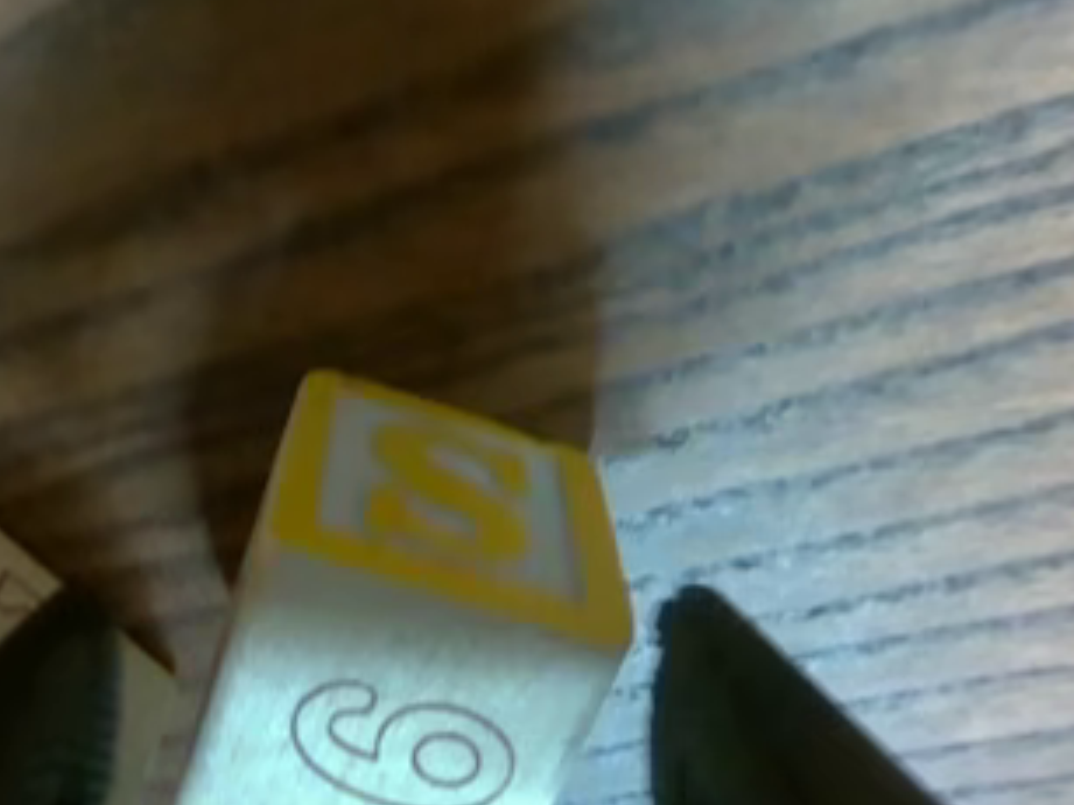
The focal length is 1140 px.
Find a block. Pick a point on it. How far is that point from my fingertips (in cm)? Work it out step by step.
Where the fingertips would meet: at (358, 650), depth ≈ 9.5 cm
Block: at (428, 617), depth ≈ 8.4 cm
Ahead = object depth - fingertip depth = 8.4 - 9.5 = -1.1 cm
Right of the fingertips ≈ 0.5 cm
Down from the fingertips ≈ -0.6 cm
Distance = sqrt(ahead^2 + right^2 + down^2) = sqrt((-1.1)^2 + 0.5^2 + (-0.6)^2) = 1.3 cm
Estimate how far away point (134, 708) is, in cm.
12.6
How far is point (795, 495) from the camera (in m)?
0.111
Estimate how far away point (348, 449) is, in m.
0.098
